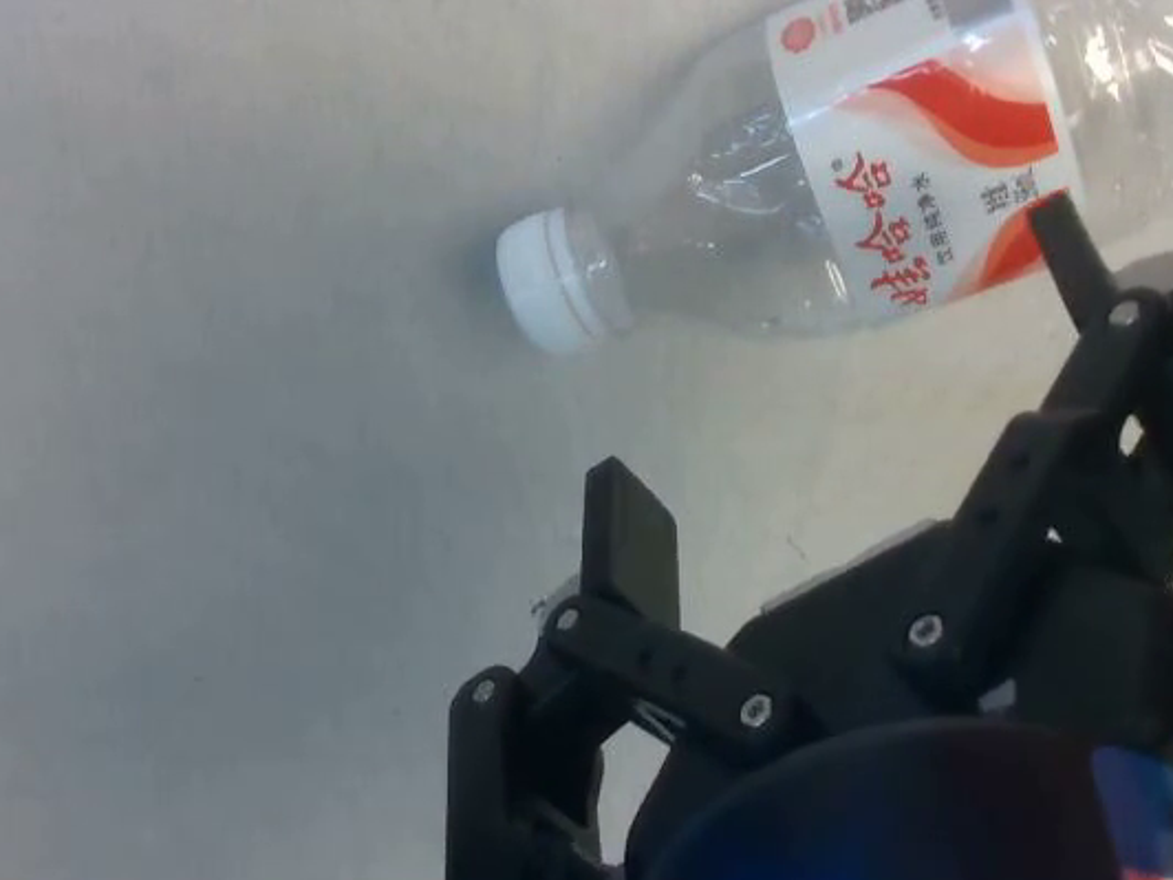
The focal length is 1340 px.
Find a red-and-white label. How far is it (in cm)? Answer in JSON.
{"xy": [922, 104], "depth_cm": 25.5}
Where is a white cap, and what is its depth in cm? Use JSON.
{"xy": [541, 272], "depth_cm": 29.3}
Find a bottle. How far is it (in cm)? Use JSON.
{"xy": [843, 170], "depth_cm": 26.2}
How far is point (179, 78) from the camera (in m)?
0.305
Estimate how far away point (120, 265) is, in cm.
33.5
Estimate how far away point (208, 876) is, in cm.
49.7
